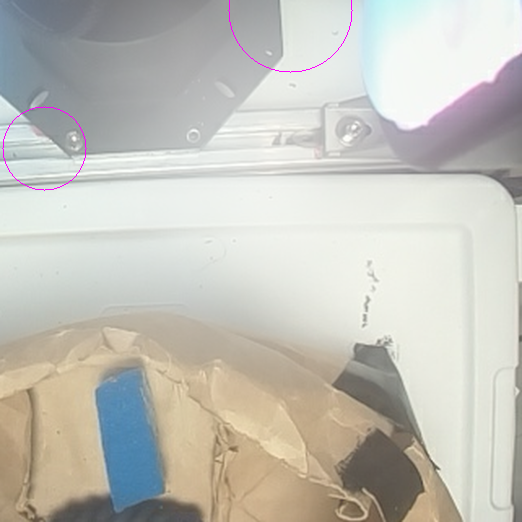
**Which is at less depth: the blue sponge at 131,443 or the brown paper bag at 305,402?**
the brown paper bag

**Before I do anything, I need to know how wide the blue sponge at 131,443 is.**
about 2.9cm

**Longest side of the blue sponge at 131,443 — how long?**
about 7.0cm

